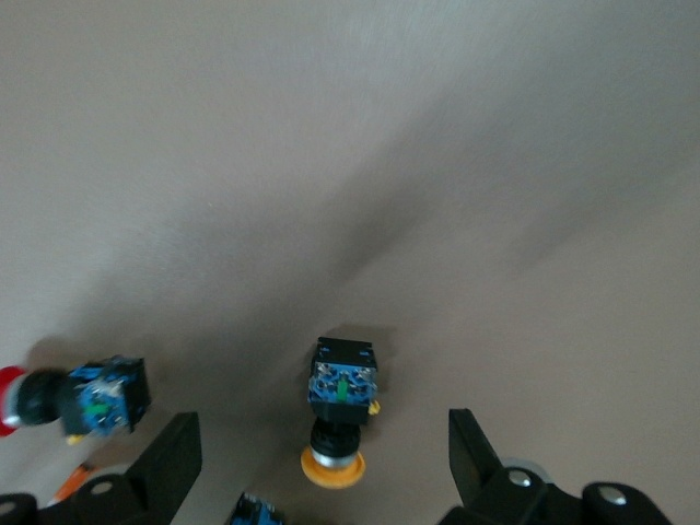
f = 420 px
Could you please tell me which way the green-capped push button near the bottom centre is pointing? Its cap is yellow-orange, not green; it points toward the bottom of the photo.
Where along the depth axis is the spot at pixel <352, 53>, counting from the camera? 8.0 inches
I'd like the distance from the camera to the spot at pixel <477, 67>. 8.1 inches
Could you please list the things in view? Push-button switches with blue bodies, black gripper fingers, a pale surface
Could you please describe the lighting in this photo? The lighting is dim and uneven, with soft shadows across the pale surface.
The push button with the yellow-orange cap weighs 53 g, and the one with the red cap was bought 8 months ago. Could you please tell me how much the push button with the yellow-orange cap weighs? 53 g
How far is it from the button at <341, 407> over to the spot at pixel <132, 322>? 5.2 inches
